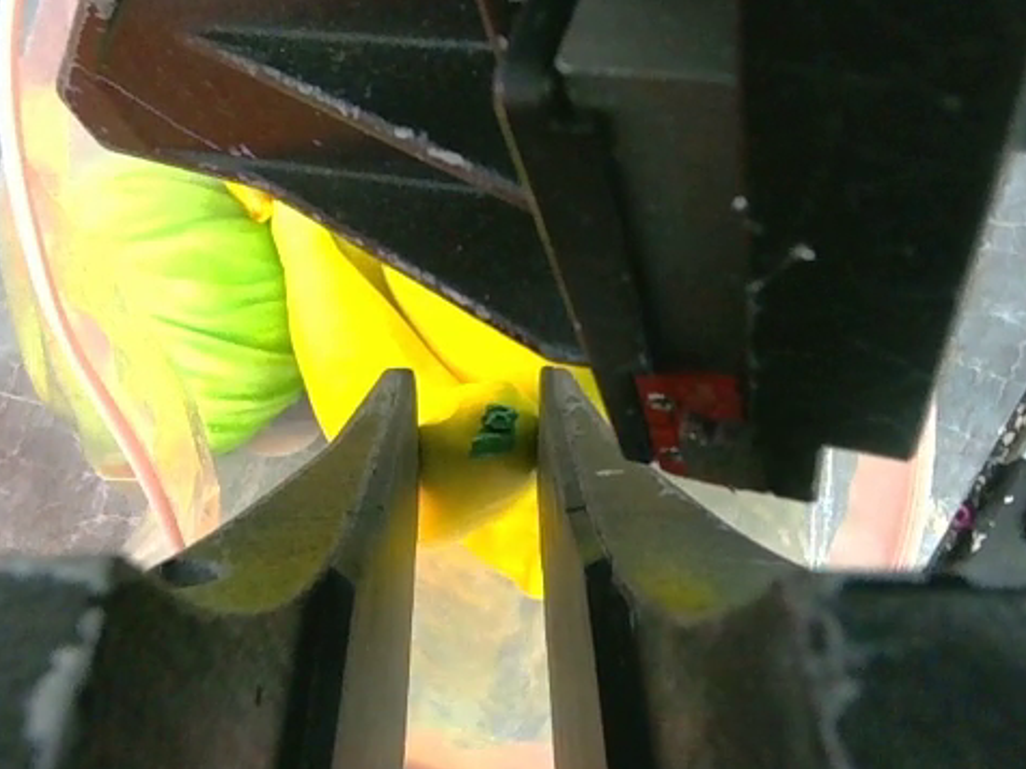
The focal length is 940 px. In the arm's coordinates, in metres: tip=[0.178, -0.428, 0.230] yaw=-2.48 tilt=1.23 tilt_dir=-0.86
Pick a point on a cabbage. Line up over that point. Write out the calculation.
Cabbage: at (177, 294)
Spot straight below the gripper: (479, 381)
Gap right in the picture ≈ -0.099 m
Gap up in the picture ≈ 0.049 m
Picture right, in the arm's axes = (cos(yaw), sin(yaw)) = (cos(-2.48), sin(-2.48)) = (-0.789, -0.614)
Picture up, in the arm's axes = (-sin(yaw), cos(yaw)) = (0.614, -0.789)
Move = gap right · picture right + gap up · picture up = -0.099 · (-0.789, -0.614) + 0.049 · (0.614, -0.789) = (0.108, 0.022) m
Target = tip + move = (0.178, -0.428) + (0.108, 0.022) = (0.286, -0.406) m
Distance to move = √(0.108² + 0.022²) = 0.110 m
Lined up before moving (within 0.02 m)? 0.110 ≥ 0.02, so no
